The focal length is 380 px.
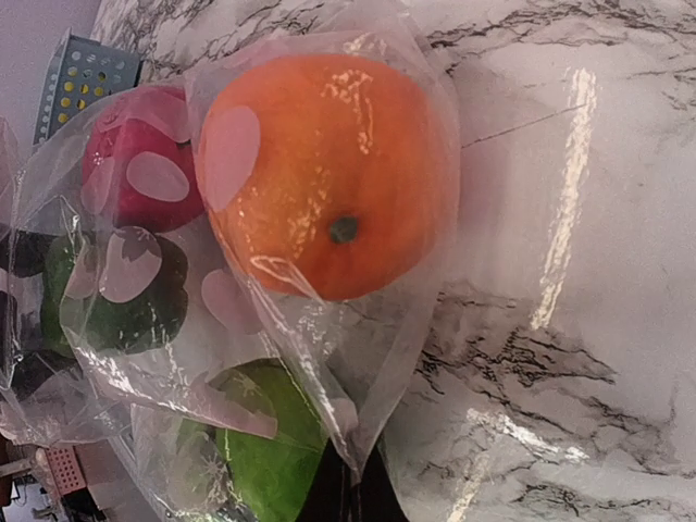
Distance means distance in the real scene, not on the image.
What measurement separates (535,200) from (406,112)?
2.16 inches

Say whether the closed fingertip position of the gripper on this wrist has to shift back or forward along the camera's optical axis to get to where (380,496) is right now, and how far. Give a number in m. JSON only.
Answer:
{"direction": "back", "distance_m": 0.030}

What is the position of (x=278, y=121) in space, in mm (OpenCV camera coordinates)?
(-14, -31, 80)

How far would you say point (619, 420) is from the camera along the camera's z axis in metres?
0.09

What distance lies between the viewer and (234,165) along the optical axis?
84 millimetres

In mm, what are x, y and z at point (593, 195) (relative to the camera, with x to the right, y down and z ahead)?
(78, -19, 96)

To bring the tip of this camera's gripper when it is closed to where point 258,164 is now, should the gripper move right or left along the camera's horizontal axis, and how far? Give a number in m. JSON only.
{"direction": "left", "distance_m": 0.019}

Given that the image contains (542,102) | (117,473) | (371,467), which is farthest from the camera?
(117,473)

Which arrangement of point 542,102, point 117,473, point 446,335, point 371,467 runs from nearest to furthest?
point 371,467 → point 542,102 → point 446,335 → point 117,473

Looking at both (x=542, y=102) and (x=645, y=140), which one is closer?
(x=645, y=140)

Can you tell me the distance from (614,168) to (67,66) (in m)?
0.39

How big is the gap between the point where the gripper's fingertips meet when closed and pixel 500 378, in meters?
0.06

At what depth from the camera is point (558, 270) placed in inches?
4.09

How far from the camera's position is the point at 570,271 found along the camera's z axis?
0.333 ft

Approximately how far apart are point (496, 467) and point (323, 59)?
0.14 metres

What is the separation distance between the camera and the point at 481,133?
0.12 meters

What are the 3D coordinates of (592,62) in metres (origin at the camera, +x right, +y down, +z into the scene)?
(0.082, -0.063, 0.091)

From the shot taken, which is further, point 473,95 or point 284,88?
point 473,95

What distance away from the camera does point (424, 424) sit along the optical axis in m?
0.13

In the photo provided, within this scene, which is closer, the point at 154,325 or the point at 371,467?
the point at 371,467

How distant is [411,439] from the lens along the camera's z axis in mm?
138

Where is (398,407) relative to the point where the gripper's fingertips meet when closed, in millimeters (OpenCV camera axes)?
(23, 8, 48)

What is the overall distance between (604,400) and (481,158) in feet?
0.30

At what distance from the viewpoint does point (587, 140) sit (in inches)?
3.75

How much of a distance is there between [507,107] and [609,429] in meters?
0.11

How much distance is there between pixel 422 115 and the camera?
0.290 feet

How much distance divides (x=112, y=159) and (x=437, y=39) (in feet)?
0.47
